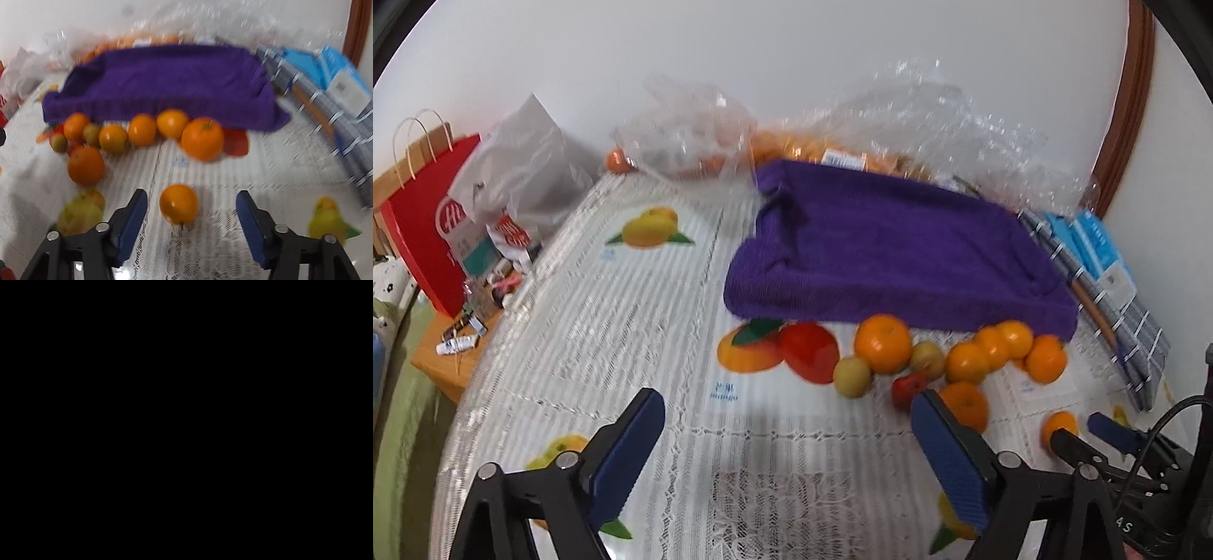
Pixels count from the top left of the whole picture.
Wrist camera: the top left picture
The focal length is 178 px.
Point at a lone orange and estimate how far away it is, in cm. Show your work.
Location: (178, 204)
Endpoints: (175, 183), (182, 225)
Size in the image = √((182 − 175)² + (225 − 183)²) = 43 px
Physical size ≈ 3.4 cm
Distance from the camera = focal length × physical size / size in the image = 178 × 3.4 / 43 = 14.1 cm
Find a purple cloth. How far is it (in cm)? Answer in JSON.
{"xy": [170, 84], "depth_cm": 27.5}
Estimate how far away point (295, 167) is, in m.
0.173
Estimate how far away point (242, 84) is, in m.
0.269
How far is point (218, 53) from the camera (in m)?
0.327
